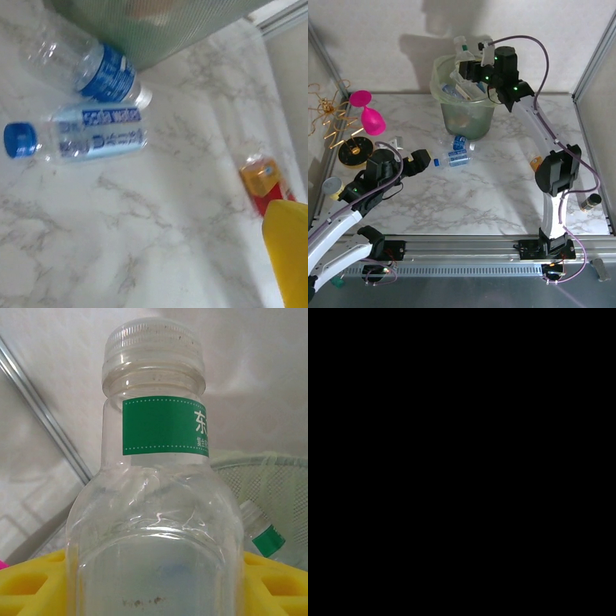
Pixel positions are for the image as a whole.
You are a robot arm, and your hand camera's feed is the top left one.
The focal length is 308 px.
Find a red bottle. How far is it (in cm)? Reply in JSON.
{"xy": [265, 182], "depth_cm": 49.7}
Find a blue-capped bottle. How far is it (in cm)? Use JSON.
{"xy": [76, 140], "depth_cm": 29.0}
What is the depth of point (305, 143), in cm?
76.1
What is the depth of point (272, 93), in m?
0.74
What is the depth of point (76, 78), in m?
0.33
